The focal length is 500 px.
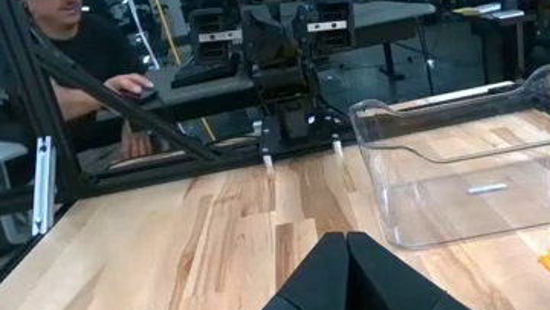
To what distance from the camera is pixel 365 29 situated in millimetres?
1058

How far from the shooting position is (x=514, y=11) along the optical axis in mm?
2268

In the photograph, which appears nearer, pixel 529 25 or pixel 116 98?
pixel 116 98

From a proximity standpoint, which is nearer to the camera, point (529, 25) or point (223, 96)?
point (223, 96)

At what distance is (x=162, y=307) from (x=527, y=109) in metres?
0.59

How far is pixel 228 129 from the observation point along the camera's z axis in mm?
1025

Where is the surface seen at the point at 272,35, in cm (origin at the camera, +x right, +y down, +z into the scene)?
(-0.2, -13.7, 57.9)

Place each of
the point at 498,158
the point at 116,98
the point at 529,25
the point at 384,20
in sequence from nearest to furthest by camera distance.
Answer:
the point at 498,158 < the point at 116,98 < the point at 384,20 < the point at 529,25

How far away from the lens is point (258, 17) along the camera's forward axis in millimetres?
573

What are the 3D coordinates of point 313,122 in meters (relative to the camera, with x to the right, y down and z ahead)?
(0.061, -0.049, 0.768)

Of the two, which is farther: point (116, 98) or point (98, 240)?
point (116, 98)

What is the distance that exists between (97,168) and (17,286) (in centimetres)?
29.3

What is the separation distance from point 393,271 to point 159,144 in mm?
809

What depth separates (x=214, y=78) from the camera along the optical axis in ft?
3.86

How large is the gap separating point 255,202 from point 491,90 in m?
0.49

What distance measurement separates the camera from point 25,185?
0.81 m

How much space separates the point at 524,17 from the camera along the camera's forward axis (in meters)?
2.18

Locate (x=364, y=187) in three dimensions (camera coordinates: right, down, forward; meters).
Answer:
(0.109, 0.039, 0.597)

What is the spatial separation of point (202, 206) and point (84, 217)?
18.1 centimetres

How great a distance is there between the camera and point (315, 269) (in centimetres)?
8.3

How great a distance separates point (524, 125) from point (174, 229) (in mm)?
490

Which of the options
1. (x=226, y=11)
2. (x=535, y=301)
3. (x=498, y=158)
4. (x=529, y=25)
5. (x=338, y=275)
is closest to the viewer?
(x=338, y=275)

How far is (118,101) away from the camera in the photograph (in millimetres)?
743
